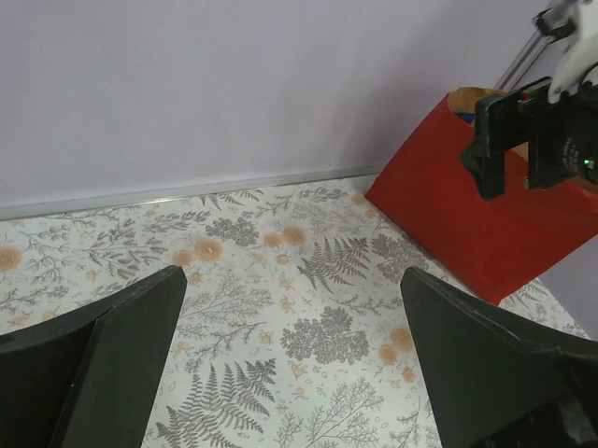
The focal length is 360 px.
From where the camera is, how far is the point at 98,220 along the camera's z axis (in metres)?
0.532

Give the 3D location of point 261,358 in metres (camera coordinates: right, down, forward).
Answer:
(-0.053, 0.170, 0.475)

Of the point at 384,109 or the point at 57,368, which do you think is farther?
the point at 384,109

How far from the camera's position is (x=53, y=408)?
72mm

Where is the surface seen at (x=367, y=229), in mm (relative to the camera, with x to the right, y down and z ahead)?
(124, 0, 682)

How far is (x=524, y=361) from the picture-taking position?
0.232ft

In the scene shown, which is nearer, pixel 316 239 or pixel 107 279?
pixel 107 279

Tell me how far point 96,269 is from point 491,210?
577mm

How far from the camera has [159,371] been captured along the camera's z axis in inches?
4.95

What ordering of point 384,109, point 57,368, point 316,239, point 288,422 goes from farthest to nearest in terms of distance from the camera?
point 384,109, point 316,239, point 288,422, point 57,368

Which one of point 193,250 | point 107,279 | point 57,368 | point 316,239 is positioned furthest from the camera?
point 316,239

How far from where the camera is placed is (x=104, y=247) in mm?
508

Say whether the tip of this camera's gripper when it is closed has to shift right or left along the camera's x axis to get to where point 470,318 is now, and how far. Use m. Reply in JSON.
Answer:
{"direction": "right", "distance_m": 0.047}

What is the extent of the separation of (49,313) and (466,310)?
0.494m

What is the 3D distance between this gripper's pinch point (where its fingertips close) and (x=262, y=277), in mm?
410

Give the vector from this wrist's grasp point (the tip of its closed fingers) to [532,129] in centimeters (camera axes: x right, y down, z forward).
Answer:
(19.5, -10.1, 14.8)

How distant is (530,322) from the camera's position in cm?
9.0

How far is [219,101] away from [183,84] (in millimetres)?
58

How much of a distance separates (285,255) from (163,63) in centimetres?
32.1

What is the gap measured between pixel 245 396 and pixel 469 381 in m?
0.400

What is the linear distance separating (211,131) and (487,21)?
51.0cm

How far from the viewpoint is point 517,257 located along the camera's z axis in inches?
22.33

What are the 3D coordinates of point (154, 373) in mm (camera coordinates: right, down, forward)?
(-49, 48, 121)

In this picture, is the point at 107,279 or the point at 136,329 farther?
the point at 107,279

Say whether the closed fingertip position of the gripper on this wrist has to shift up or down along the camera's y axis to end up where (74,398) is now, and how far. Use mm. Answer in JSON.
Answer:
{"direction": "down", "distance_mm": 18}

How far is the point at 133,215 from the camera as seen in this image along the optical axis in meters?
0.555

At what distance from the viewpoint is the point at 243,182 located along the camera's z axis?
66.6 cm
